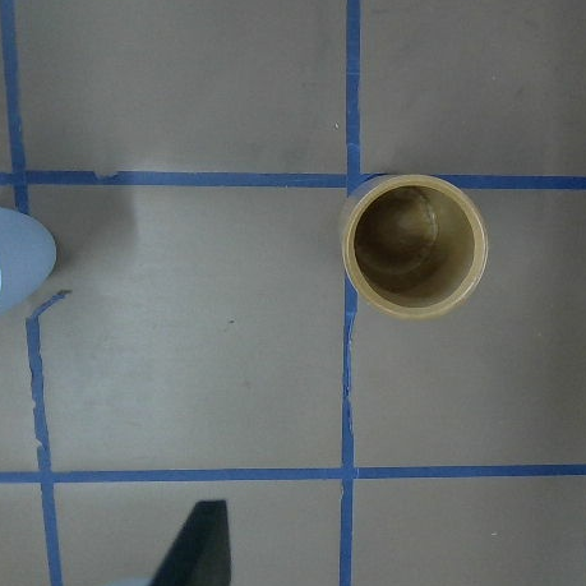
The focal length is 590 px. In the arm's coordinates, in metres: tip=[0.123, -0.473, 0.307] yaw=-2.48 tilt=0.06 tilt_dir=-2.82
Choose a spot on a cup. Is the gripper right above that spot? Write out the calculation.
Cup: at (414, 234)
Going straight down, the gripper lands at: (356, 317)
Gap right in the image ≈ 0.044 m
Gap up in the image ≈ 0.065 m
Image right, in the arm's axes = (cos(yaw), sin(yaw)) = (cos(-2.48), sin(-2.48)) = (-0.789, -0.614)
Image up, in the arm's axes = (-sin(yaw), cos(yaw)) = (0.614, -0.789)
Move = gap right · image right + gap up · image up = 0.044 · (-0.789, -0.614) + 0.065 · (0.614, -0.789) = (0.005, -0.078) m
New position = tip + move = (0.123, -0.473) + (0.005, -0.078) = (0.128, -0.551) m
Length of the move = √(0.005² + (-0.078)²) = 0.078 m
Lined up (within 0.02 m)? 0.078 ≥ 0.02, so no
